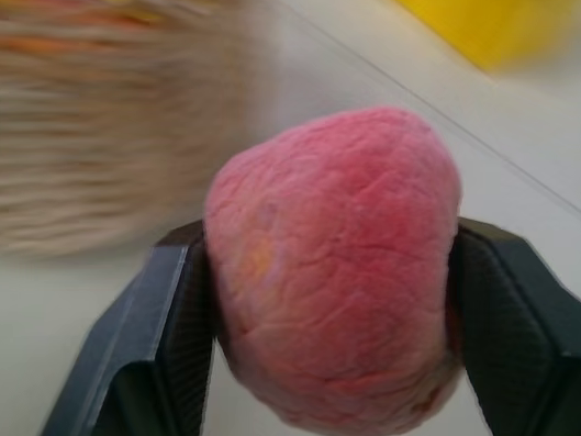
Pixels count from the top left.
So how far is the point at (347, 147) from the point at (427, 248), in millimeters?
About 21 millimeters.
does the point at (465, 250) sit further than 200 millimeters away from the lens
nope
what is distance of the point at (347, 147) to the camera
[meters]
Depth: 0.074 meters.
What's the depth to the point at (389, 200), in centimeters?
Around 7.0 centimeters.
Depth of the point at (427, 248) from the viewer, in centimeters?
I'd say 7.1 centimeters.
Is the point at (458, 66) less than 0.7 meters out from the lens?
yep
